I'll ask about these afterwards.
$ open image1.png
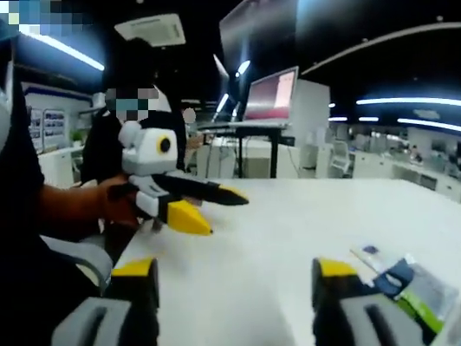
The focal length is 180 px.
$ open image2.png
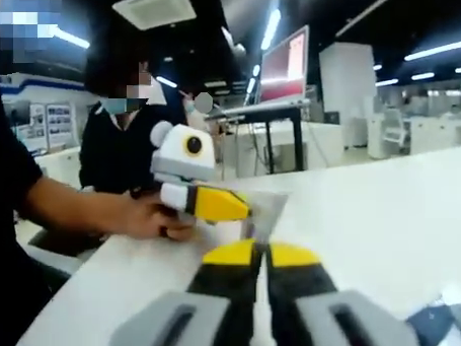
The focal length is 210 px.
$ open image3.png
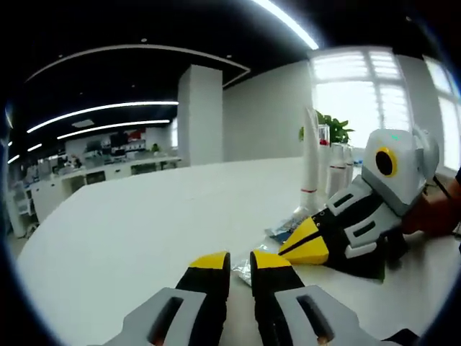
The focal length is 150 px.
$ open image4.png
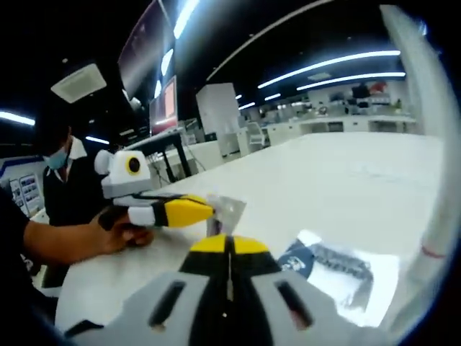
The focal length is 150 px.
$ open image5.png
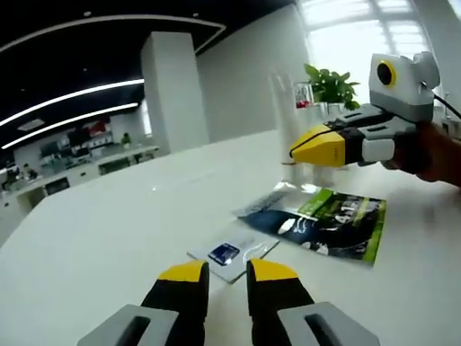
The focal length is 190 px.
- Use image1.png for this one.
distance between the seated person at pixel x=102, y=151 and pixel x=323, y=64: 4.4 m
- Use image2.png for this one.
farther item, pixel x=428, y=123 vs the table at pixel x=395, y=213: pixel x=428, y=123
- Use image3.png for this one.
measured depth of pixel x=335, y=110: 1.9 m
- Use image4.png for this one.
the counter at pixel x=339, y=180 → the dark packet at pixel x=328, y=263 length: 0.2 m
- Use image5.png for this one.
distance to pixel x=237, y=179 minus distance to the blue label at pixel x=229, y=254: 0.2 m
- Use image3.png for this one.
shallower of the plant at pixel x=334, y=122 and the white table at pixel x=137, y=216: the white table
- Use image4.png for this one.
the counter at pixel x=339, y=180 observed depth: 0.2 m
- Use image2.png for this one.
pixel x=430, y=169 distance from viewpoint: 0.4 m
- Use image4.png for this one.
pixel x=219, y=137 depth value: 4.8 m
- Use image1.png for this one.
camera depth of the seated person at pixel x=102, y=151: 0.6 m
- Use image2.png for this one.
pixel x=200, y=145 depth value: 0.3 m
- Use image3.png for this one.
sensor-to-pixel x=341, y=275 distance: 0.1 m
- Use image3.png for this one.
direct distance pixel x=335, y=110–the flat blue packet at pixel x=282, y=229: 2.6 m
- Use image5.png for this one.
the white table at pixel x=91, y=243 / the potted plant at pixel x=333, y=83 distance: 1.1 m
